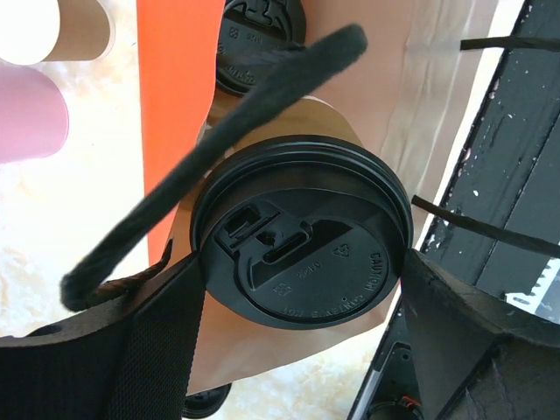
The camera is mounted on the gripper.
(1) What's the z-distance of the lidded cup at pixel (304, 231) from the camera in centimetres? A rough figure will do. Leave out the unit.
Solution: 13
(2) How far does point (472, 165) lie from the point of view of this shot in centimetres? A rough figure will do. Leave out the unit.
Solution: 36
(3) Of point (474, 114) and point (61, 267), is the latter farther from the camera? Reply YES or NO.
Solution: YES
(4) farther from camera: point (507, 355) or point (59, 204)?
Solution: point (59, 204)
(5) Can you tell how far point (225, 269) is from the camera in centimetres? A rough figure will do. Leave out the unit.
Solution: 14
